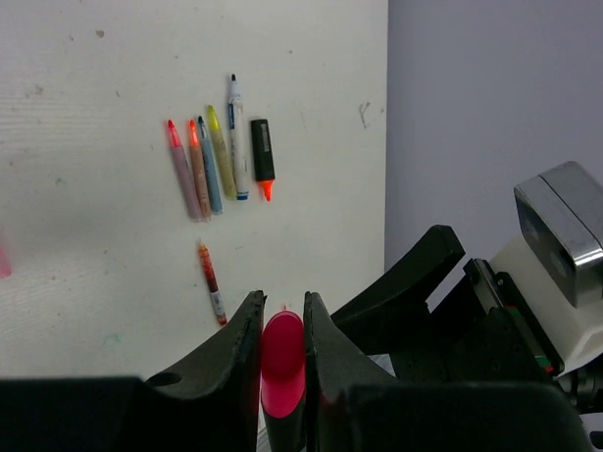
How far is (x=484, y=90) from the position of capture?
26.05 inches

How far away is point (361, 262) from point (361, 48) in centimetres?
37.3

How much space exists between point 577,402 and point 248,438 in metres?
0.185

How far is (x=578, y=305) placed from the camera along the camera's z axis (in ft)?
0.456

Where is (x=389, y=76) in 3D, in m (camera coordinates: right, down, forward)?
(0.177, -0.298, 0.759)

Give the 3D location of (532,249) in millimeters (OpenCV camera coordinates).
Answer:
(100, 10, 160)

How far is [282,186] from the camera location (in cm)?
51.6

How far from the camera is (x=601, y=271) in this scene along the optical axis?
12.0 centimetres

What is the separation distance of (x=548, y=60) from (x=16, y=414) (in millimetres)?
756

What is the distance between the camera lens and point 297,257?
560 mm

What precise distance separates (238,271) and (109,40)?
10.62 inches

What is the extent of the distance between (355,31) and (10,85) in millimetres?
496

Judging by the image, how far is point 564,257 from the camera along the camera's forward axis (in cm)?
12.5

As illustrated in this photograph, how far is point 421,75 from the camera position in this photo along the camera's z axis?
72.3 centimetres

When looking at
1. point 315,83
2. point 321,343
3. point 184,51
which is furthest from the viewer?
point 315,83

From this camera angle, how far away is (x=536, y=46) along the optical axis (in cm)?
60.2

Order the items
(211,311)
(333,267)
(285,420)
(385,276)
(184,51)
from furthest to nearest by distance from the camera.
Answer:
(333,267) → (211,311) → (184,51) → (385,276) → (285,420)

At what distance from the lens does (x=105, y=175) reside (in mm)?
331

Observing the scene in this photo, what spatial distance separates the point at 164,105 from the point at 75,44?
0.084m

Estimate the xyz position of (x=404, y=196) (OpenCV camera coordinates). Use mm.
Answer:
(216, -61, 797)

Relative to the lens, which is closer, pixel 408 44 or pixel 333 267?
pixel 333 267

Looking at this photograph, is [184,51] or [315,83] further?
[315,83]

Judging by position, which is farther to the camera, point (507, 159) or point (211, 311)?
point (507, 159)
